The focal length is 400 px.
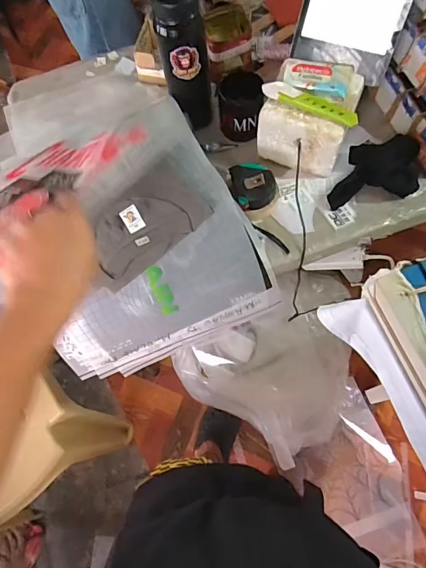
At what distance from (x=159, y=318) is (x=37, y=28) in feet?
6.748

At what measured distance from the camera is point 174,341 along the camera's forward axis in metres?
0.718

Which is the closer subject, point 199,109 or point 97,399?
point 199,109

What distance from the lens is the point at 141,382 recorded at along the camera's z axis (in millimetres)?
1320

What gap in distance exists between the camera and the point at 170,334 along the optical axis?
70.2 centimetres

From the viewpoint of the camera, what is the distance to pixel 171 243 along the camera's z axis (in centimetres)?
60.8

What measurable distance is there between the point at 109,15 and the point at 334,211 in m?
0.917

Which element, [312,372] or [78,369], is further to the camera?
[312,372]

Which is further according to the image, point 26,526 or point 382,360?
point 26,526

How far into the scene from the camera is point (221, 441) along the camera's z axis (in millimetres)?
1259

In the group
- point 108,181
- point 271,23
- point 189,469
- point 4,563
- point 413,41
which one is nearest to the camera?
point 108,181

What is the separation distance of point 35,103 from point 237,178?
0.482 m

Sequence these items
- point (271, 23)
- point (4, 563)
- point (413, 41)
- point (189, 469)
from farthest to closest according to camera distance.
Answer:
point (4, 563), point (271, 23), point (413, 41), point (189, 469)

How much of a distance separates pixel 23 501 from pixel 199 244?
2.228 feet

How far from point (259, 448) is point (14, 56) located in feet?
7.308

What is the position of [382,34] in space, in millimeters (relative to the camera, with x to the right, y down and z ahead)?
(269, -396, 639)

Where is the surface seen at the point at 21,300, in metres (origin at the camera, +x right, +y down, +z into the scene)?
(-0.163, 0.014, 0.343)

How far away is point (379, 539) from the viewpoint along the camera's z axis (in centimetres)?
113.9

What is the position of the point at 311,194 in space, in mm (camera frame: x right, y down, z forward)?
(176, -160, 721)

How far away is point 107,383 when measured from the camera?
1349mm

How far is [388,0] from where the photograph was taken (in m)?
0.619

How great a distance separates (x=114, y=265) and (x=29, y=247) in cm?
21.6

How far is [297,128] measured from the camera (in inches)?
25.62
